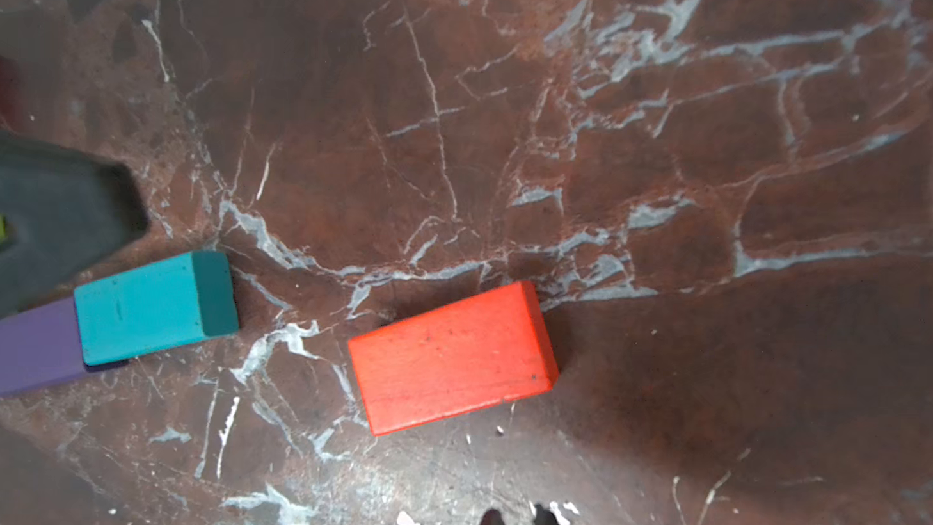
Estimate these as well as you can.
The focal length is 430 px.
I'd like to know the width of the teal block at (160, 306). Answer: approximately 1.1 inches
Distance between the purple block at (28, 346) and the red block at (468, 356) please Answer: approximately 7.4 inches
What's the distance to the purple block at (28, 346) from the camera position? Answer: approximately 6.8 inches
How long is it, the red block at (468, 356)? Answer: approximately 2.4 inches
